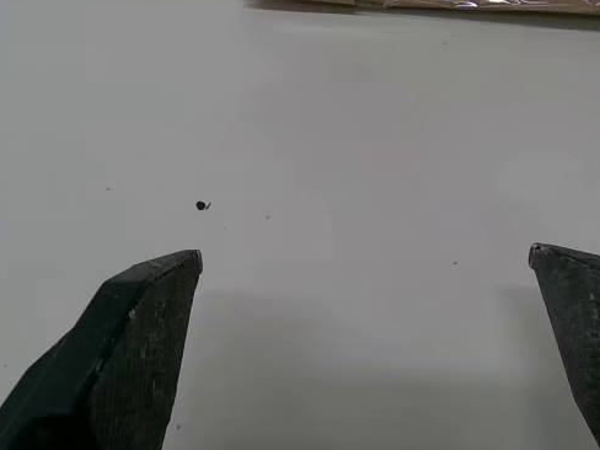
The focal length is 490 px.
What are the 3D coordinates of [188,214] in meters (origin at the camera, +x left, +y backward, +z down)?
(0.034, -0.153, -0.003)

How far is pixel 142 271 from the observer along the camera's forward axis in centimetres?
8.6

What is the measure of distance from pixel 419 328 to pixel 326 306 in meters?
0.024

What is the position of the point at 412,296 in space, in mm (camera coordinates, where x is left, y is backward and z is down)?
(-30, -128, 19)

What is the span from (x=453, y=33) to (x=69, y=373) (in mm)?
211

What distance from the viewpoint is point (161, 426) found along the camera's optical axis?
80 millimetres

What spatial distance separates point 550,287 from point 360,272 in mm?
51

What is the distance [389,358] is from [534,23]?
18.2cm

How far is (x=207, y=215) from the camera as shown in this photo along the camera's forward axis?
152 mm

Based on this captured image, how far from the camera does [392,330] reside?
4.85 inches

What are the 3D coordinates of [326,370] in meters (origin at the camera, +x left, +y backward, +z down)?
(-0.006, -0.117, 0.035)

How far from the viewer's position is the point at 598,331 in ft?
0.254

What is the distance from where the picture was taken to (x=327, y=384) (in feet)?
0.375

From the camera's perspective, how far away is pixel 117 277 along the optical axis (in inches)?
3.22

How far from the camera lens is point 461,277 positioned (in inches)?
5.10

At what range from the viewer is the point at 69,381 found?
2.43 inches

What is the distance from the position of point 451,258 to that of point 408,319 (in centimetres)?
2.2
